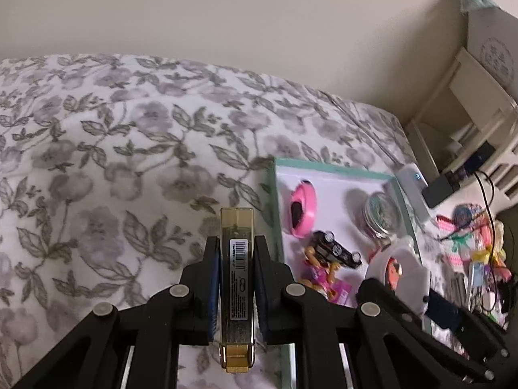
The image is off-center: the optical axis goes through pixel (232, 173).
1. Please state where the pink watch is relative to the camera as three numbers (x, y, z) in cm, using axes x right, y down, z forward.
(8.1, 1.9, 27.3)
